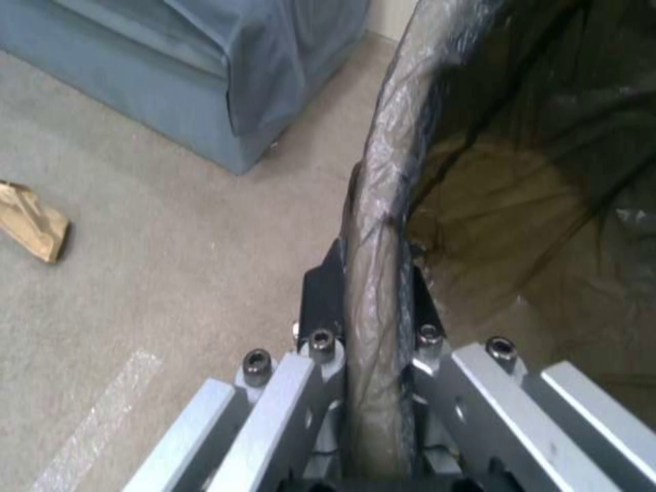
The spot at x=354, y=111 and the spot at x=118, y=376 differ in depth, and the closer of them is the spot at x=118, y=376.
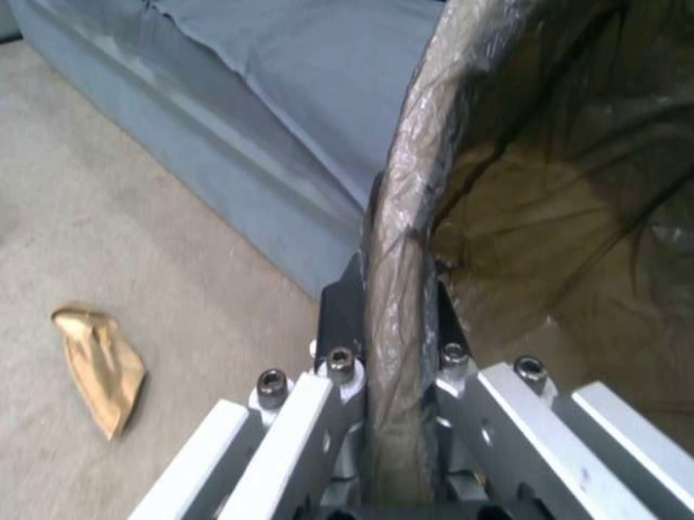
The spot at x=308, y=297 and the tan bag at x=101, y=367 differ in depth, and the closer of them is the tan bag at x=101, y=367.
